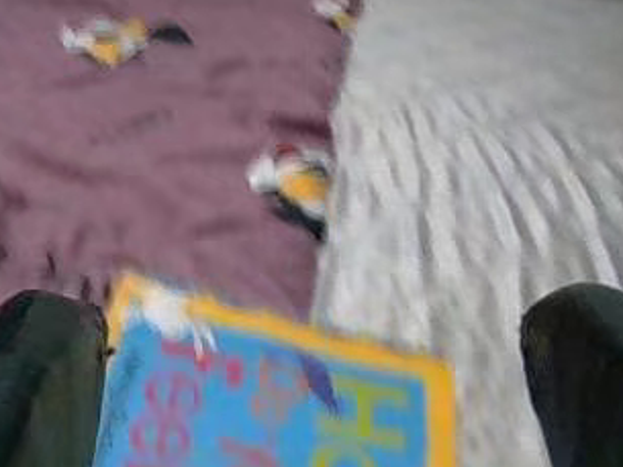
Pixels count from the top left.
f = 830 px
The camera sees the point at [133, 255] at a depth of 0.469 m.
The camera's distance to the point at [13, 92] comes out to 0.719 m.
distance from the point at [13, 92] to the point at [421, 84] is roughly 0.443 m
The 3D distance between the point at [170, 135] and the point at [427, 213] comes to 0.216 m.
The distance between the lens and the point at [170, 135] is 0.671 m.
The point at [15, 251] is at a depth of 0.439 m.
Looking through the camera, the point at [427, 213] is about 0.673 m away.
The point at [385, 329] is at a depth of 0.530 m.
